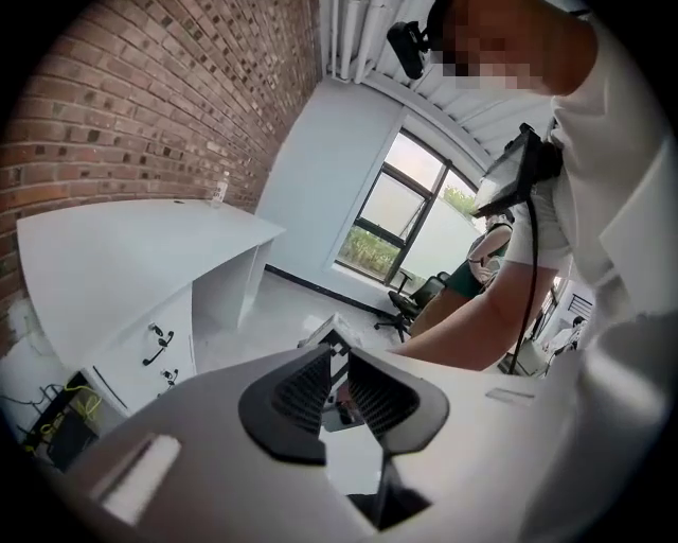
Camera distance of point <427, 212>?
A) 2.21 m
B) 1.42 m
A)
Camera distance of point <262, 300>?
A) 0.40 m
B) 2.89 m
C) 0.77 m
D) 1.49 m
D)
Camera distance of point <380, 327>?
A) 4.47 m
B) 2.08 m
B)
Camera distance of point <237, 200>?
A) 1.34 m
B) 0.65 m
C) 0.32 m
A)
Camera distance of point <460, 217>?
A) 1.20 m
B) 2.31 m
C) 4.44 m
B)
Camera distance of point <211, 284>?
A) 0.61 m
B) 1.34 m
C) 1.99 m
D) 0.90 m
D)
